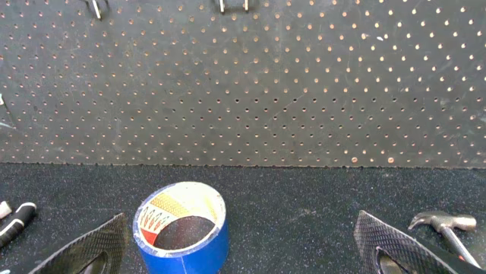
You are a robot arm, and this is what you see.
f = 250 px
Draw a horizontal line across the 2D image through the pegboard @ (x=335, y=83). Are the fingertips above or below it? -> The fingertips appear below the pegboard @ (x=335, y=83) in the 2D image.
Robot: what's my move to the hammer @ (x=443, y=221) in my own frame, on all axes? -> To get to the hammer @ (x=443, y=221): 21.5 centimeters to the right, 13.0 centimeters down and 12.4 centimeters forward.
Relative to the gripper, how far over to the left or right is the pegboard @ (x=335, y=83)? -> 11.5 centimeters to the right, roughly.
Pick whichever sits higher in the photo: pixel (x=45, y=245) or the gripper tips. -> In the photo, the gripper tips appear higher than pixel (x=45, y=245).
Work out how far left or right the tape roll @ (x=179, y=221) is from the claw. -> 7.6 centimeters to the left to line up with the tape roll @ (x=179, y=221).
